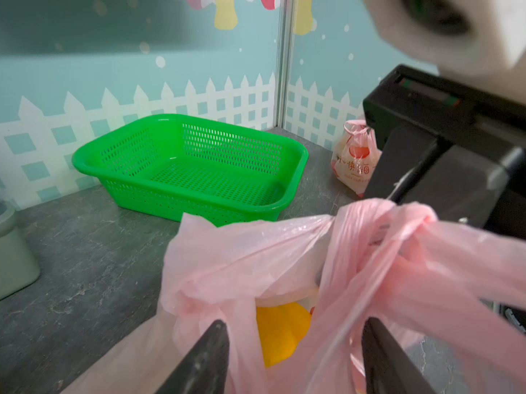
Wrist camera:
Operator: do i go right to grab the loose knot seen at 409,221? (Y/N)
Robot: Y
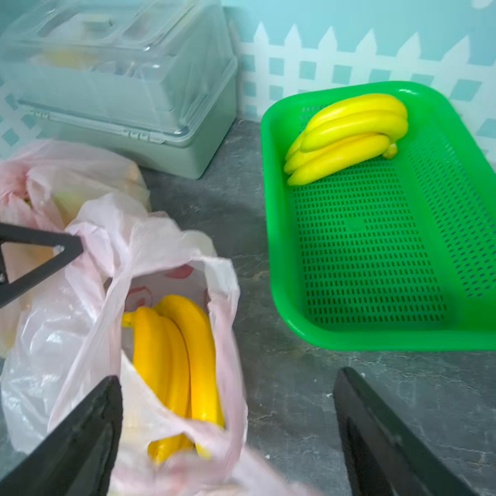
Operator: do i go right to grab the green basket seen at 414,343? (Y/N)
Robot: Y
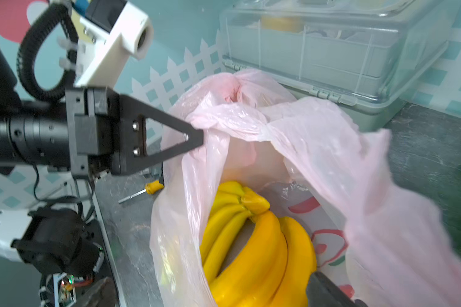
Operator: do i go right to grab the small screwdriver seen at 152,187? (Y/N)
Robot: N
